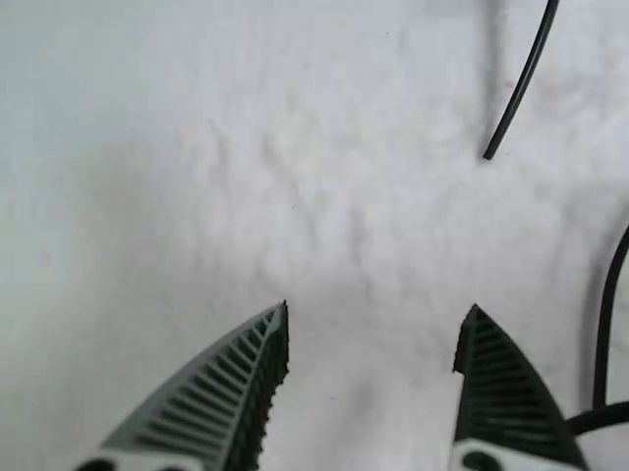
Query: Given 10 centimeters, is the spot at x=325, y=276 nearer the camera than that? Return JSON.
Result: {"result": false}
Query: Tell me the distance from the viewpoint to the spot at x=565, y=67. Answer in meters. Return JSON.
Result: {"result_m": 0.153}
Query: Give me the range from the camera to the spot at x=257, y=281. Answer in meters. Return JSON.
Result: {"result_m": 0.160}
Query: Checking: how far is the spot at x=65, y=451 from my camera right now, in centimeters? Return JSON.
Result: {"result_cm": 16.2}
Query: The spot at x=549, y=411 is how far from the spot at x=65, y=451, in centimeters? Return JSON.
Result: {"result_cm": 16.0}
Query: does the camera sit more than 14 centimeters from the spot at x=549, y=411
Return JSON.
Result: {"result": false}
